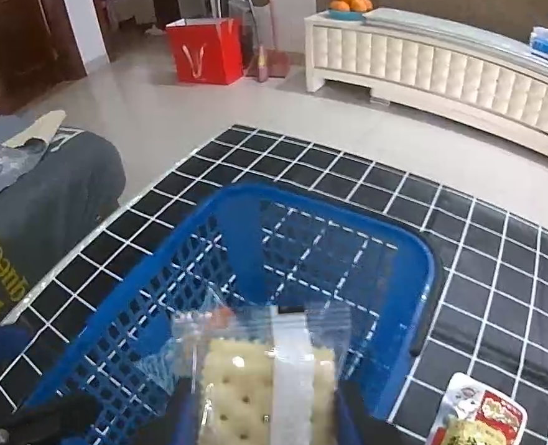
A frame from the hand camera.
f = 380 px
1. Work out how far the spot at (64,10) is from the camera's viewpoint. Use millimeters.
2182 mm
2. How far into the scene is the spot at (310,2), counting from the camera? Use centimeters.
181.3 cm
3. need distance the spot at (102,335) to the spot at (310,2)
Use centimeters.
206.6 cm
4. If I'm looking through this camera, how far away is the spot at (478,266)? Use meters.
0.384 m
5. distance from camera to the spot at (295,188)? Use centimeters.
50.0 cm
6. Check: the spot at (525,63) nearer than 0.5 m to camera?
no
